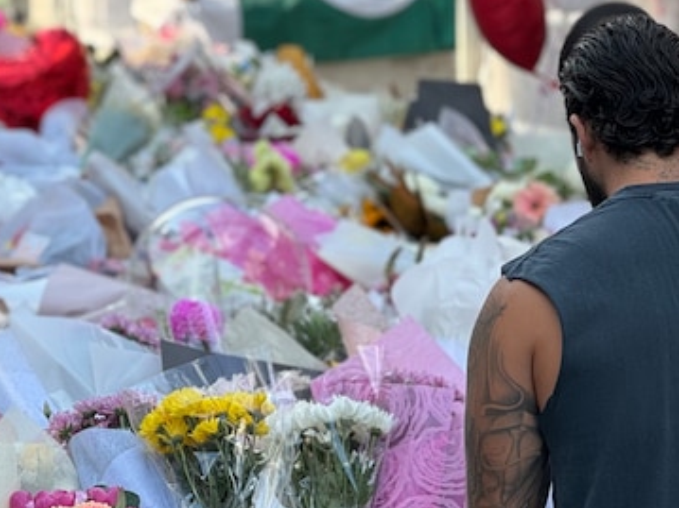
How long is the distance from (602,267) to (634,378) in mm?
158

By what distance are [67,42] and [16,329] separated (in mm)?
4765

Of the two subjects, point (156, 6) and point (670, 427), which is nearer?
point (670, 427)

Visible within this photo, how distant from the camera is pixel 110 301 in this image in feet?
16.8

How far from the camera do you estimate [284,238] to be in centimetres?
576

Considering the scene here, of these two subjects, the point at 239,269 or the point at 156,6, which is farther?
the point at 156,6

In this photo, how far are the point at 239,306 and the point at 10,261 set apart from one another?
53.9 inches

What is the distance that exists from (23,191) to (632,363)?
4904mm

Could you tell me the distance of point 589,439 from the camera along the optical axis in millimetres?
2841

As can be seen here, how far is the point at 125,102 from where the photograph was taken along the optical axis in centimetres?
816

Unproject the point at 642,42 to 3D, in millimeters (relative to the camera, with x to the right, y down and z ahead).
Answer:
(413, -289, 2893)

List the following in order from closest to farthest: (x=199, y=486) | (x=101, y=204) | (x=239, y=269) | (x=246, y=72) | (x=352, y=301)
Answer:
(x=199, y=486) < (x=352, y=301) < (x=239, y=269) < (x=101, y=204) < (x=246, y=72)

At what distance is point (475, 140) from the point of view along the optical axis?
7839 mm

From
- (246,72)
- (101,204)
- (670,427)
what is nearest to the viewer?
(670,427)

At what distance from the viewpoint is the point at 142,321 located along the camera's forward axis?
15.4 ft

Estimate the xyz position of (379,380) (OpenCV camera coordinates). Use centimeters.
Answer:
(7, 24, 387)

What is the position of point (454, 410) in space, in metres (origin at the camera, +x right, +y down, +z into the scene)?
(0.22, 0.29, 3.92)

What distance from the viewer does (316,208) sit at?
671 centimetres

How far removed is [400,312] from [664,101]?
72.7 inches

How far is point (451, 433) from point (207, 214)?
223 centimetres

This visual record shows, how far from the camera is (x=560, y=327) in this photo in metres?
2.83

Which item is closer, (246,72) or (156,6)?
(246,72)

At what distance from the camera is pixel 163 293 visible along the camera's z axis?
545 cm
